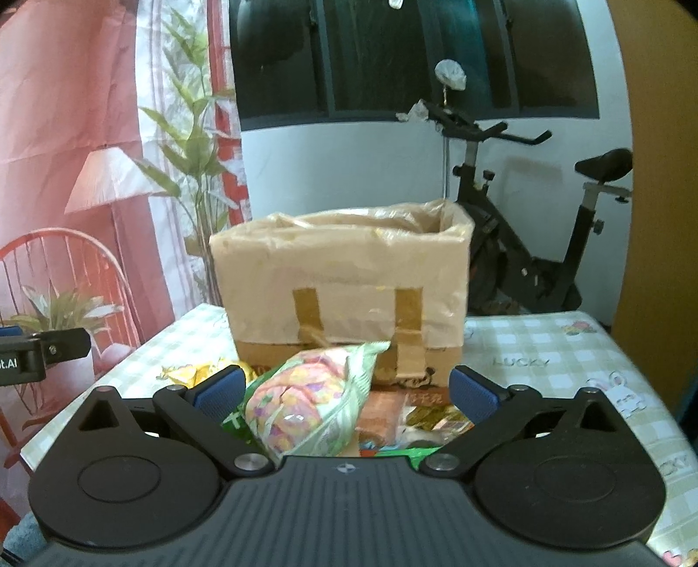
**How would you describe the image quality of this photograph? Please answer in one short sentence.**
The image is somewhat soft and grainy, although the main objects remain recognisable.

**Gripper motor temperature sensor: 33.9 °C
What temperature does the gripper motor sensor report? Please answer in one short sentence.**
The gripper motor sensor reports a temperature of 33.9 °C.

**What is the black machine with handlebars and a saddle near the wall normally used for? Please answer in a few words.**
Indoor cycling exercise

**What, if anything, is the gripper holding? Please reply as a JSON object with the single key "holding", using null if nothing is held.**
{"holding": null}

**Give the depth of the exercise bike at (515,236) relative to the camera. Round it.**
~1.2 m.

